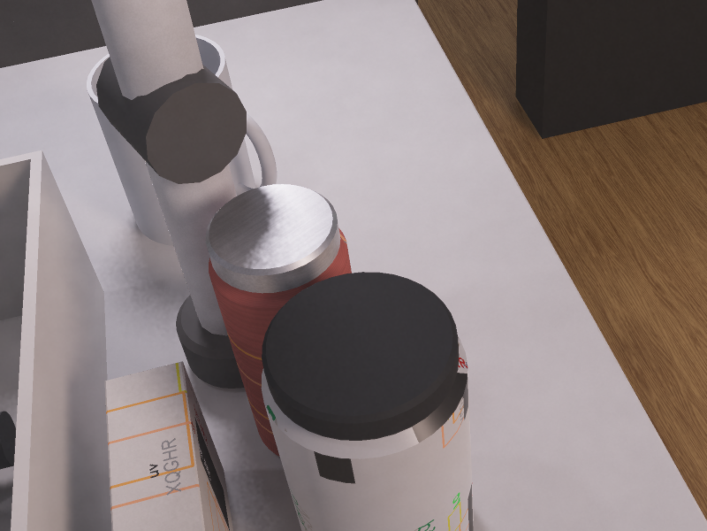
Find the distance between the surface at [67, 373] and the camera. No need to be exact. 47 cm.
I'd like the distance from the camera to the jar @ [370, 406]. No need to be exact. 34 cm.
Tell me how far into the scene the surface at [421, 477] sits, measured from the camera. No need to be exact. 37 cm.
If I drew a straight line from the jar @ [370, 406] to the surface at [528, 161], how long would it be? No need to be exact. 134 cm.
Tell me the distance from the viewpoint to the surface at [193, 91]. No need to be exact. 41 cm.
